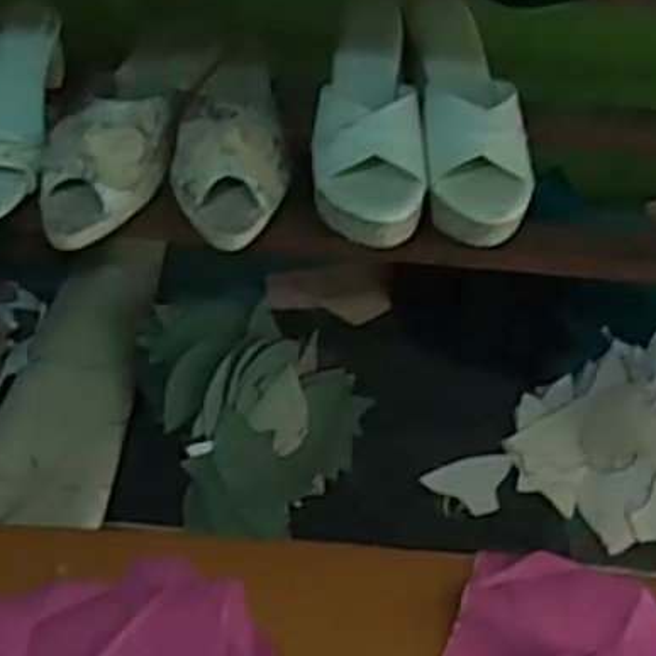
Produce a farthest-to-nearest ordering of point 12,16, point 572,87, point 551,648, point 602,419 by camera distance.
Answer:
point 572,87 → point 602,419 → point 12,16 → point 551,648

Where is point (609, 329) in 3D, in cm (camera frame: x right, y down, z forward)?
(28.7, 0.2, 109.6)

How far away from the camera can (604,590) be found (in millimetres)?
788

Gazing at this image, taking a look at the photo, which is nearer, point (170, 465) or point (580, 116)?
point (170, 465)

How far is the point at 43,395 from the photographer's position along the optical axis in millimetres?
922

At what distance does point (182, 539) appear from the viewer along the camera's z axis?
81.1 centimetres

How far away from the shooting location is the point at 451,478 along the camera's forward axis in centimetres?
95.5

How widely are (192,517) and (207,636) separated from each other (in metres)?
0.173

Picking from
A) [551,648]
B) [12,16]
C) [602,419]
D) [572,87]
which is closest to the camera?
[551,648]

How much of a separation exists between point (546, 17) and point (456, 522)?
0.567 meters

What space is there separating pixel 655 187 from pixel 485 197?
19.26 inches

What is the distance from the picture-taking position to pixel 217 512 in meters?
0.905

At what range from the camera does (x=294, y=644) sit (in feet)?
2.465

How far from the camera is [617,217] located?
123.8cm

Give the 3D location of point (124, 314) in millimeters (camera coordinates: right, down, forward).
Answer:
(-183, -12, 958)

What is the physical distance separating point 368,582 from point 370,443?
7.84 inches

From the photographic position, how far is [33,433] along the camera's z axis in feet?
2.998

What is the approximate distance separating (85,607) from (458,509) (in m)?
0.343

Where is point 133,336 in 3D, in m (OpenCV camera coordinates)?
(-0.173, 0.008, 0.949)

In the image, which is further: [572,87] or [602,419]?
[572,87]

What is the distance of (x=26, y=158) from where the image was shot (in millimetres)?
801

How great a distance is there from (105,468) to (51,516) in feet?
0.198

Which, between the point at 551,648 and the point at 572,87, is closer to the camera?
the point at 551,648
